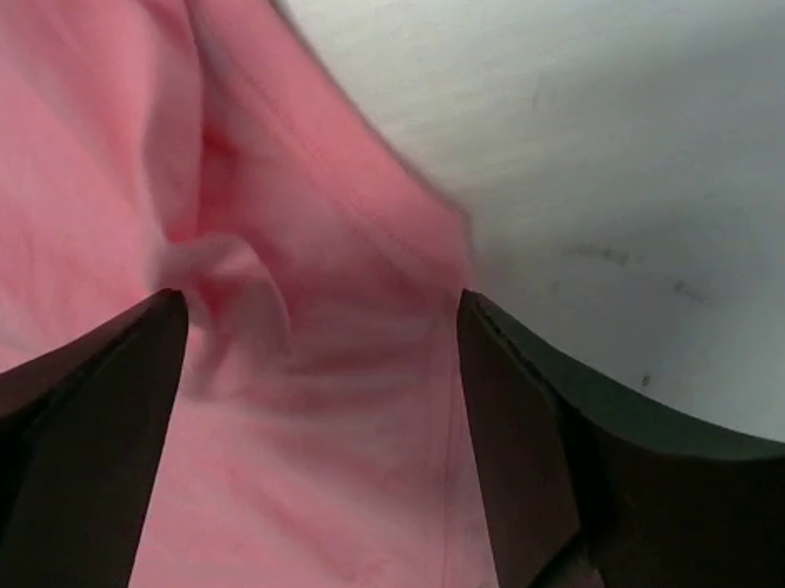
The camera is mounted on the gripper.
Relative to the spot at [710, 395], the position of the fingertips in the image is higher.
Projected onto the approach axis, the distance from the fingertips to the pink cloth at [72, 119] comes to 3.4 centimetres.
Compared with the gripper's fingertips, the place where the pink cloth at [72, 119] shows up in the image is higher.
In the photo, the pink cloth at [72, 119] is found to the left of the gripper.
